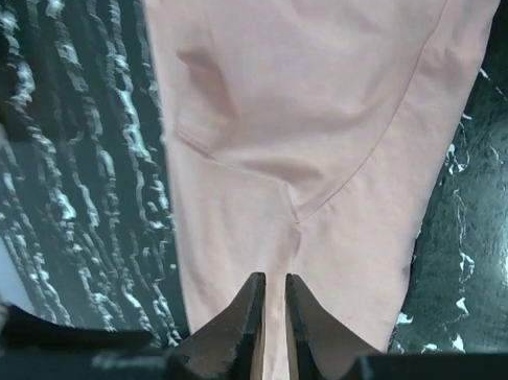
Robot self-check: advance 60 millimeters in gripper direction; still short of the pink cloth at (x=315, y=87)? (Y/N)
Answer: Y
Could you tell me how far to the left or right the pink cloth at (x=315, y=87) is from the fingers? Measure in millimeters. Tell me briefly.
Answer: It's 23 millimeters to the right.
